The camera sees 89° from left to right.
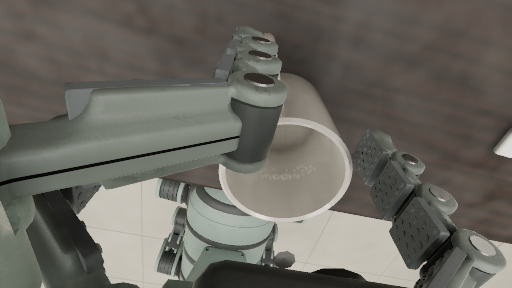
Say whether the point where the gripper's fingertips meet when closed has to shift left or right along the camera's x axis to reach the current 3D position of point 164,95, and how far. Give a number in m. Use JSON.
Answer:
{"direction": "left", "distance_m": 0.021}

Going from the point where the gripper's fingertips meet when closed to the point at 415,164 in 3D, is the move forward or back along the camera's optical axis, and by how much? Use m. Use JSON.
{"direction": "back", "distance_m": 0.026}

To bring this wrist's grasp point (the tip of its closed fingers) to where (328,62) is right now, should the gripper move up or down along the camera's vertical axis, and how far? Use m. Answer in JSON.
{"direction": "up", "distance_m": 0.054}

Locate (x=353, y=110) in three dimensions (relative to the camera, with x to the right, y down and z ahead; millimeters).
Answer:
(87, -30, 235)

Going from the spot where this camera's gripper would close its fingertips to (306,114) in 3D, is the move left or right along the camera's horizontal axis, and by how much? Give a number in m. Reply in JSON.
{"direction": "right", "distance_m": 0.025}

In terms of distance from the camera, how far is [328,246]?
60.79 inches

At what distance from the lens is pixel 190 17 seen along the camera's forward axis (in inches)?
7.85

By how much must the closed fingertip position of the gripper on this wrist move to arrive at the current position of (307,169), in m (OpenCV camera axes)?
(0.039, 0.033, 0.066)

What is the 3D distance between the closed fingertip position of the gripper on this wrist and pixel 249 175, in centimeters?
6.9

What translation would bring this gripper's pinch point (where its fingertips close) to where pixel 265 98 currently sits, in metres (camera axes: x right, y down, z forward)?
(-0.001, 0.002, -0.090)

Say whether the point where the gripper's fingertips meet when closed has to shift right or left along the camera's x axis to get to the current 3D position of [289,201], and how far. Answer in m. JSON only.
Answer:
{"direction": "right", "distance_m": 0.022}

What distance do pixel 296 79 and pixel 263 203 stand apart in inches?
3.85

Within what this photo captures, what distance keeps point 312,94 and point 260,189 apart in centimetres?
8.1

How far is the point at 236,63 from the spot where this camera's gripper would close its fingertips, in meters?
0.074

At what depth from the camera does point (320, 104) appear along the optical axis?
0.590 ft

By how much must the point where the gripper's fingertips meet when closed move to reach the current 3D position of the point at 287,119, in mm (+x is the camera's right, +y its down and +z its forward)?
(14, -1, -8)

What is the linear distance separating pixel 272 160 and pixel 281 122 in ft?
0.327

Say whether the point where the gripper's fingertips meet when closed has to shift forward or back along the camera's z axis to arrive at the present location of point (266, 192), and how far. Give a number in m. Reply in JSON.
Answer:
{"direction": "forward", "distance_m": 0.053}

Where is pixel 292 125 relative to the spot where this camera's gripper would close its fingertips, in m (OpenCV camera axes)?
(0.030, -0.005, 0.090)

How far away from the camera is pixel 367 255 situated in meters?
1.576
